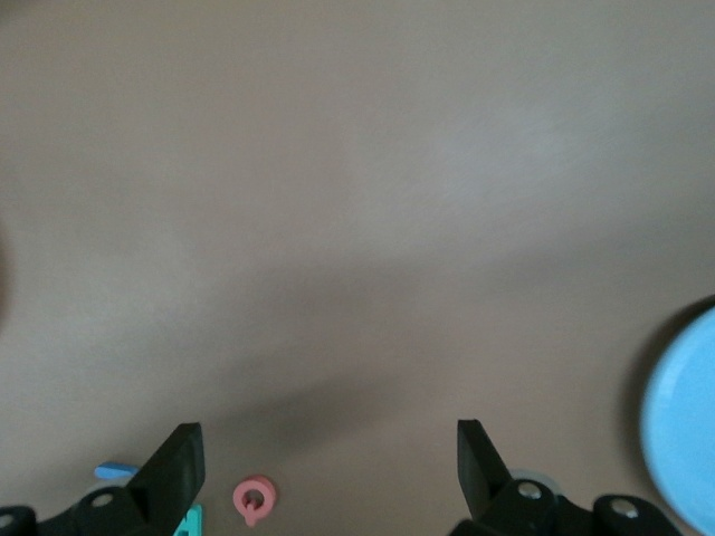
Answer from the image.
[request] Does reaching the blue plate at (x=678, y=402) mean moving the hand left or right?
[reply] Right
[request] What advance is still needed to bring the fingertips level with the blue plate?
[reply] 14.6 centimeters
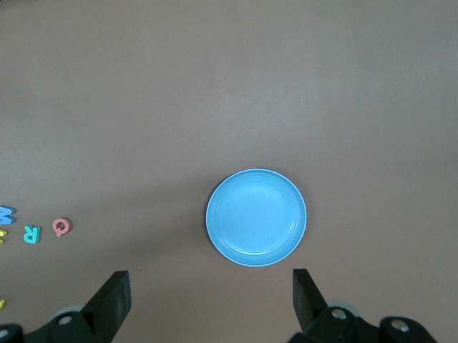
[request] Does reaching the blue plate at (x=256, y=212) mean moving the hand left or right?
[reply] Right
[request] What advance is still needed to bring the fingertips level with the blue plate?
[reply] 39.0 centimeters
